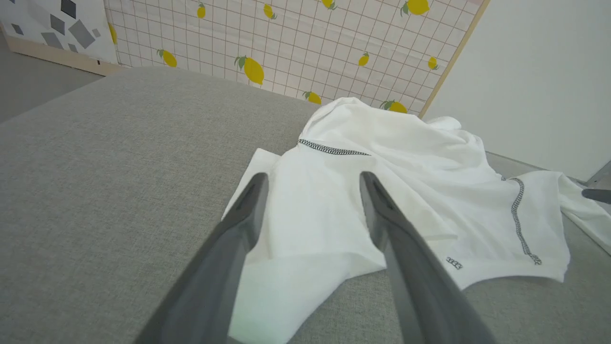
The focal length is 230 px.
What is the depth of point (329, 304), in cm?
16.3
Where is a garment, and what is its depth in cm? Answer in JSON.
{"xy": [405, 153], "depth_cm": 31.3}
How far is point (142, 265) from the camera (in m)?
0.16
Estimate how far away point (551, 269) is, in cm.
22.1
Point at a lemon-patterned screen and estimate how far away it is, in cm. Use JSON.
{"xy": [286, 37], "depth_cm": 82.1}
